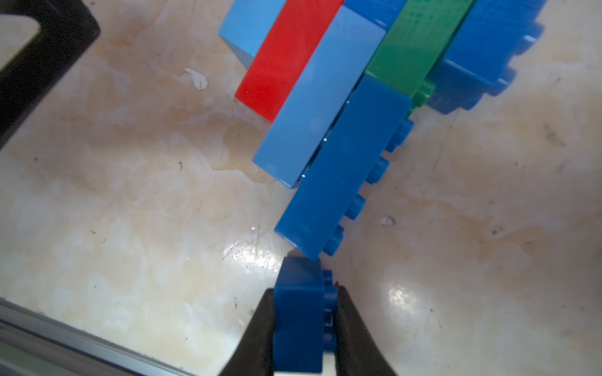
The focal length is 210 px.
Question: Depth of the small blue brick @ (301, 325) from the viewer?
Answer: Depth: 7.4 cm.

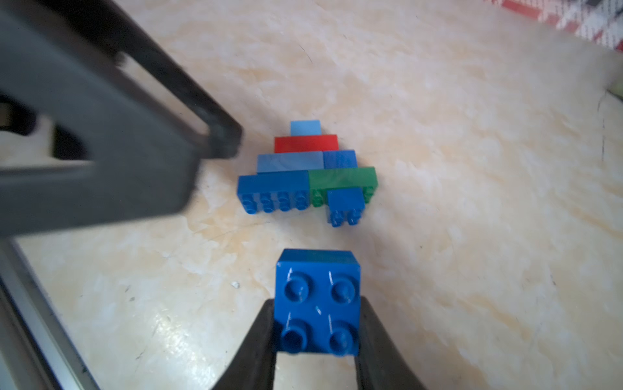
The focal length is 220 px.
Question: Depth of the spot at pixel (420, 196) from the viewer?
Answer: Depth: 22.9 cm.

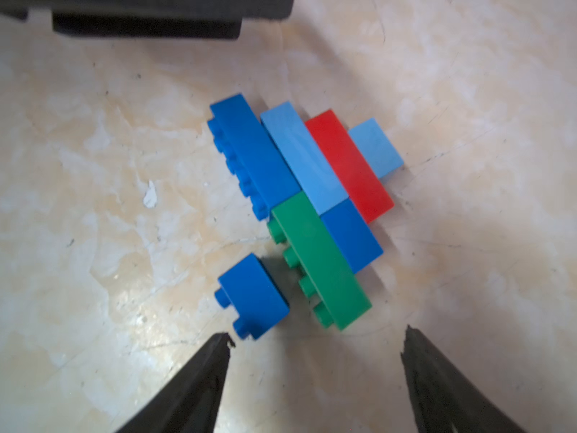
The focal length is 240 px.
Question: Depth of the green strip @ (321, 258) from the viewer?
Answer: Depth: 11.9 cm.

